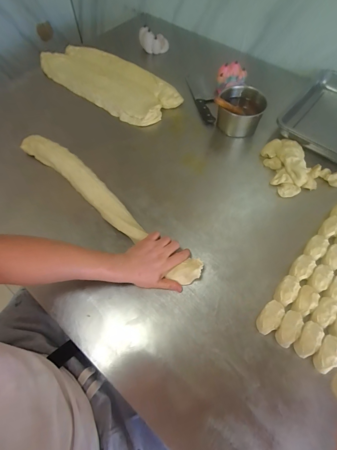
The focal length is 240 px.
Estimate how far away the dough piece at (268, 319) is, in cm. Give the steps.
Endpoints: (280, 303), (260, 333)
True span ~ 7.8 cm
Apparent span = sqrt((280 - 260)**2 + (333 - 303)**2) = 36 px
Distance from the camera = focal length * true span / apparent span = 240 * 7.8 / 36 = 52.0 cm
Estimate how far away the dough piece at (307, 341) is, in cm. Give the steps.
Endpoints: (318, 324), (300, 357)
True span ~ 7.7 cm
Apparent span = sqrt((318 - 300)**2 + (357 - 324)**2) = 38 px
Distance from the camera = focal length * true span / apparent span = 240 * 7.7 / 38 = 48.6 cm
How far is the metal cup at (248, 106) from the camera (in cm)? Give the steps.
Endpoints: (241, 85), (241, 138)
True span ~ 18.3 cm
Apparent span = 138 - 85 = 53 px
Distance from the camera = focal length * true span / apparent span = 240 * 18.3 / 53 = 82.9 cm
